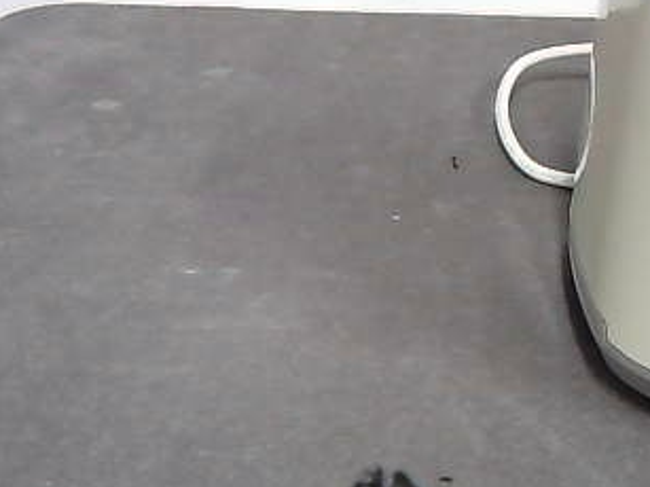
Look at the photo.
Query: Next, the distance between point x=627, y=104 and point x=77, y=96. [inches] Tell me briefly.
Result: The distance separating point x=627, y=104 and point x=77, y=96 is roughly 16 inches.
Query: What's the camera's distance to point x=627, y=104, in inches? Tell me briefly.
Result: Point x=627, y=104 is at a depth of 12 inches.
Query: Work out which of point x=174, y=363 and point x=77, y=96 is closer to the camera. Tell me briefly.
Result: Comparing point x=174, y=363 and point x=77, y=96, the smaller distance from the camera belongs to point x=174, y=363.
